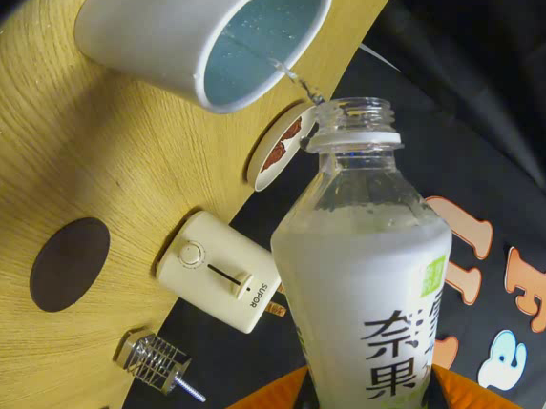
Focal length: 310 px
how far away is the surface at (x=468, y=235) from the camera in this shot Answer: 28.5 inches.
Please tell me whether the surface at (x=365, y=384) or the surface at (x=233, y=394) is farther from the camera. Answer: The surface at (x=233, y=394).
Need depth of the surface at (x=408, y=224) from the camera. Answer: 3.0 inches.
What's the z-distance of the surface at (x=383, y=303) from the camera? Answer: 3.0 inches.
Check: the surface at (x=262, y=374) nearer than 40 inches to camera? (yes/no) Answer: Yes.
distance from camera to the surface at (x=496, y=376)? Answer: 22.8 inches.
